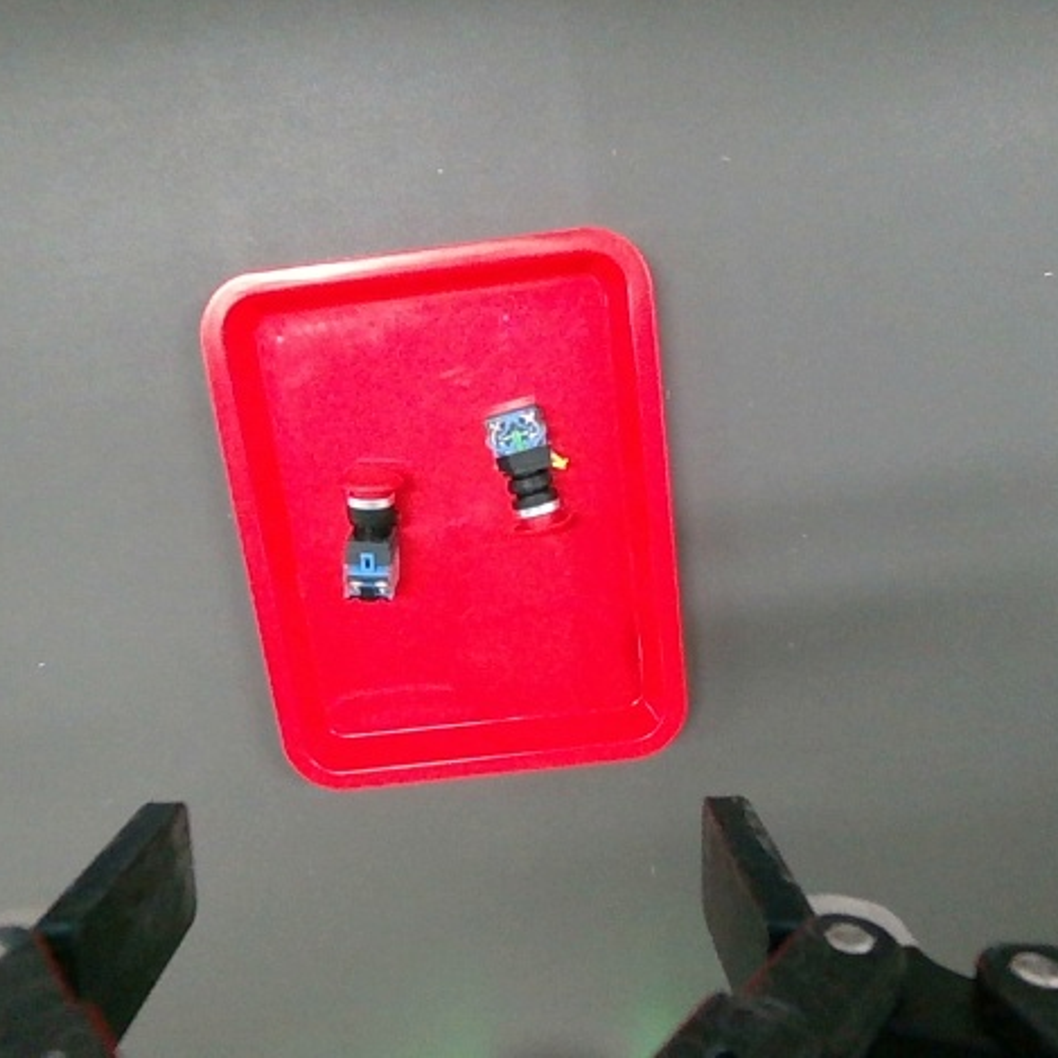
(1) Looking at the red tray, how wide is it?
(a) 26.5cm
(b) 12.2cm
(c) 57.6cm
(d) 5.6cm
Solution: (a) 26.5cm
